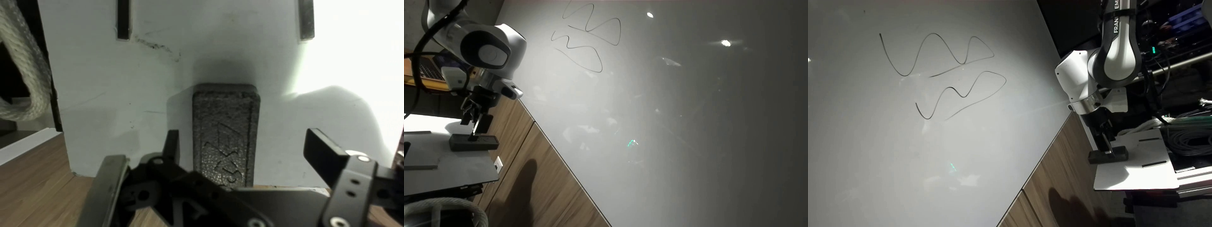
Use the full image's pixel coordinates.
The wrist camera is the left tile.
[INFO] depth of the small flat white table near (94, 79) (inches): 8
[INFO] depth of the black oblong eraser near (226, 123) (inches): 7
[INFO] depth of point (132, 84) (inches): 8
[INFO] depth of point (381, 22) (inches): 7
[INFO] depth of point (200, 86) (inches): 7
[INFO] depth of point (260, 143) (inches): 8
